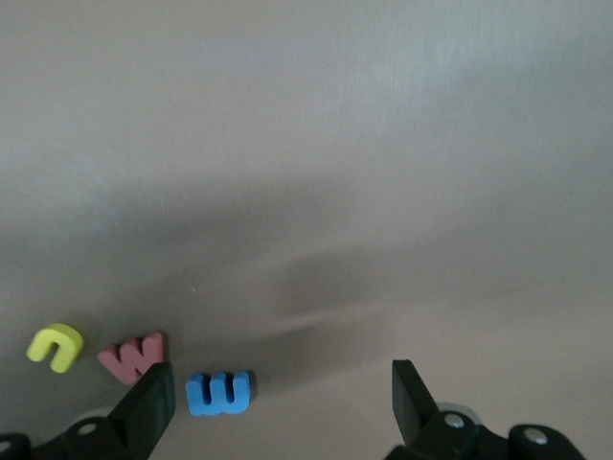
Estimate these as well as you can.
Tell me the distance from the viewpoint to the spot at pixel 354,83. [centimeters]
roughly 19.2 centimeters
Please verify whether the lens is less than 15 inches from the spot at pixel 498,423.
yes
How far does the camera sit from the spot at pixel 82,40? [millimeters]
roughly 185 millimeters
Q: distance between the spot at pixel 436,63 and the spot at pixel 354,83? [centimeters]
roughly 4.4 centimeters
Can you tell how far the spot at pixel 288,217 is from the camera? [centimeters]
roughly 20.6 centimeters
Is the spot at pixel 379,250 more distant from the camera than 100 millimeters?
yes
